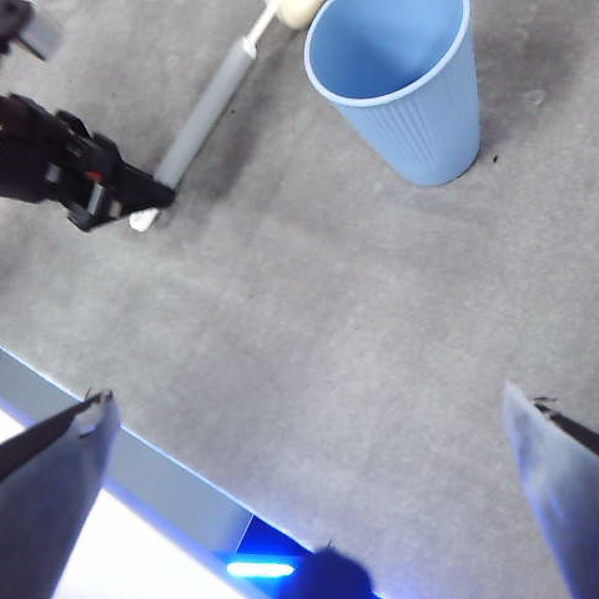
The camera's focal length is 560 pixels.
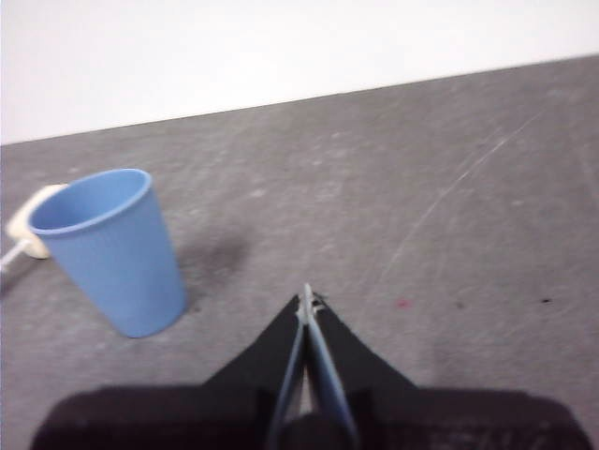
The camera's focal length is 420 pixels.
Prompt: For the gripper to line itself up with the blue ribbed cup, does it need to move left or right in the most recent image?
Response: left

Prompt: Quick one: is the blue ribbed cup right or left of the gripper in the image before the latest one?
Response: right

